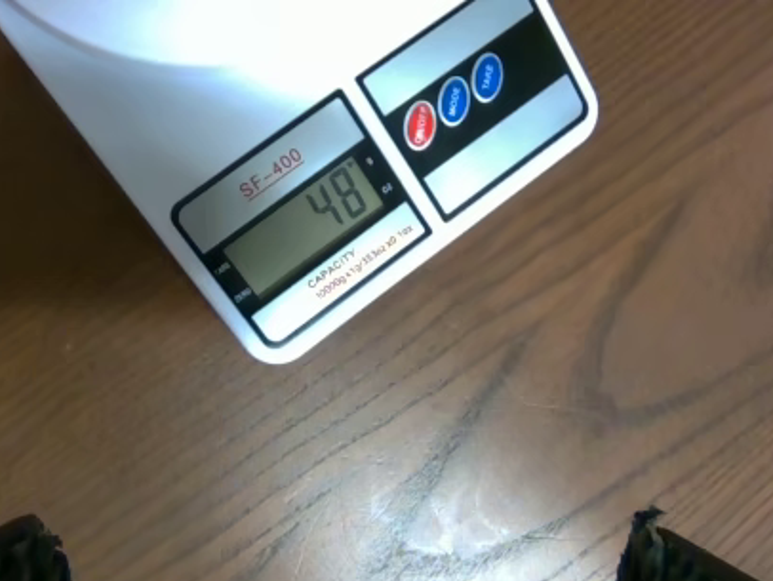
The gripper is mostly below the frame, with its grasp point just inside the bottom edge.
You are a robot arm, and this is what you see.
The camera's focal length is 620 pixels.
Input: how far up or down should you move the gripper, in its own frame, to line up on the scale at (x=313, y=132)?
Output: up 1.8 in
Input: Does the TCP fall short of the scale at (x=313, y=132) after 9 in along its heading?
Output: no
